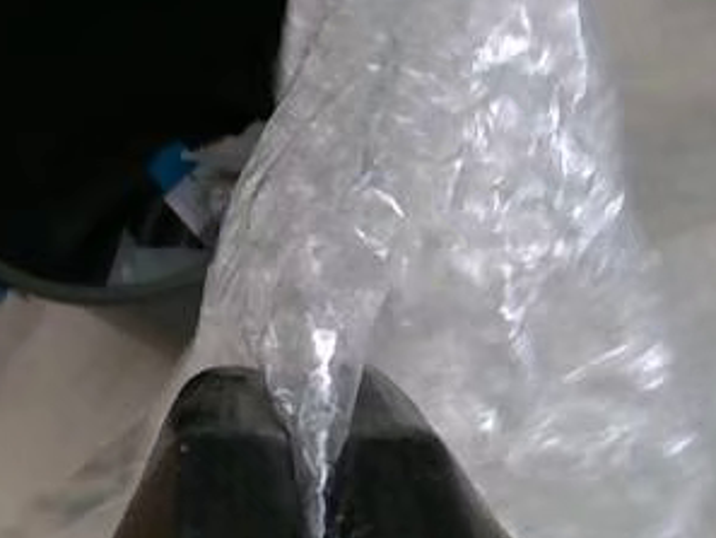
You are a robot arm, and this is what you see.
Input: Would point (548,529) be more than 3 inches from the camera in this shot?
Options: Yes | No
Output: Yes
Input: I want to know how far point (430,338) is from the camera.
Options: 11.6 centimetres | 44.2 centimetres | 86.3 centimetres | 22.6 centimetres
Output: 11.6 centimetres
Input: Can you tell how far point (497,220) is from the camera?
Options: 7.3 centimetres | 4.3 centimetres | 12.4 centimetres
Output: 12.4 centimetres
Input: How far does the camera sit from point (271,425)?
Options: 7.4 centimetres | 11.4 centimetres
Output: 7.4 centimetres
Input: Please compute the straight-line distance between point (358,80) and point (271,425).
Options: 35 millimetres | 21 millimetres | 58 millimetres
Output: 58 millimetres
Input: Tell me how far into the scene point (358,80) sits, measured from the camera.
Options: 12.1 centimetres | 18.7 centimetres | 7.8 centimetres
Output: 12.1 centimetres
